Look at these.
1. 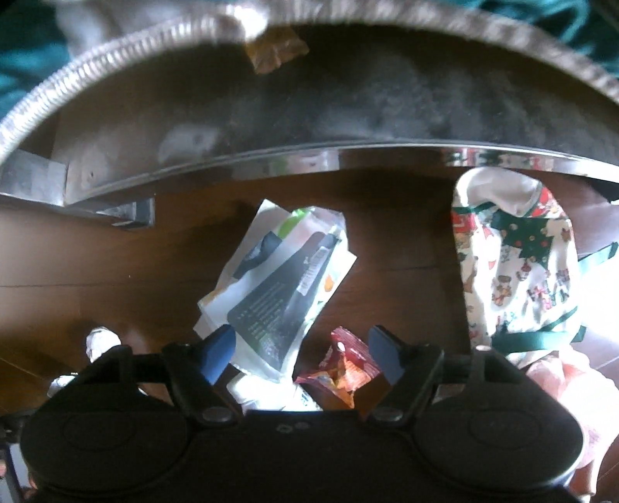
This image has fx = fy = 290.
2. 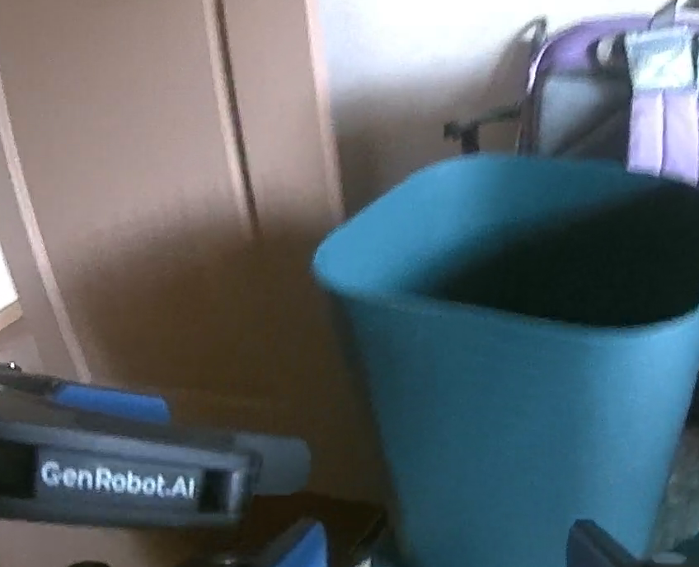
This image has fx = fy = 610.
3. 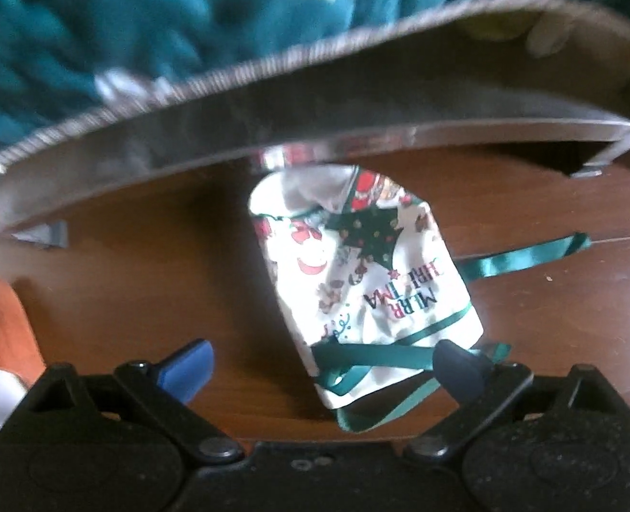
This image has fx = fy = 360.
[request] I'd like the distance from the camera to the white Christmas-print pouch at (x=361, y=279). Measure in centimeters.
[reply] 26.2
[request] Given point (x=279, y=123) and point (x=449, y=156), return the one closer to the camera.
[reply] point (x=279, y=123)
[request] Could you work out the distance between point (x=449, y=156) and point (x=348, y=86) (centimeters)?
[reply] 14.9
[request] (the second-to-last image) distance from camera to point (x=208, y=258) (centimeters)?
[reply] 95.2
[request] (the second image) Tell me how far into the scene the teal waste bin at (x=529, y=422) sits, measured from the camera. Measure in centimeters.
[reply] 28.3
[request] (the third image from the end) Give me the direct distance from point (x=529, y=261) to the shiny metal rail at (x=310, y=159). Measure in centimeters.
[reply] 20.2
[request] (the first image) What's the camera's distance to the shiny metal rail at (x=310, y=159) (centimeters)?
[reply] 13.6
